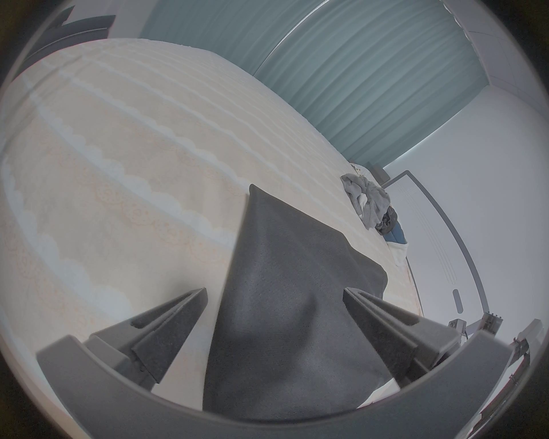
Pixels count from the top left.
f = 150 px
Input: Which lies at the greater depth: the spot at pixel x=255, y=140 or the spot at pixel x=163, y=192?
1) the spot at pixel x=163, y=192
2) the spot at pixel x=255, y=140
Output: 2) the spot at pixel x=255, y=140
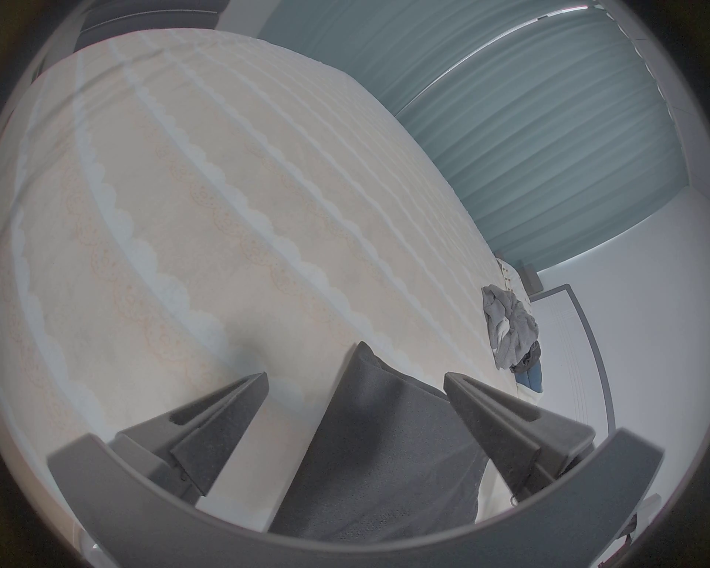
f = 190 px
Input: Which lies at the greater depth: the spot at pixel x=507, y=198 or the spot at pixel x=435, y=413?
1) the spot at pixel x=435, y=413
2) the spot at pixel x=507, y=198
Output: 2) the spot at pixel x=507, y=198
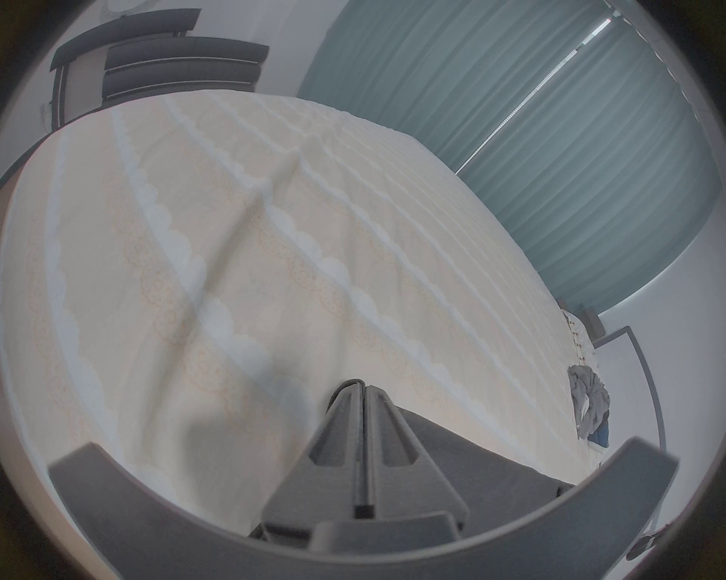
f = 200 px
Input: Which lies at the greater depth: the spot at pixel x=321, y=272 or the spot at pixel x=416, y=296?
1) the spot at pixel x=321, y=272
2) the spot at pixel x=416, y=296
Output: 2) the spot at pixel x=416, y=296
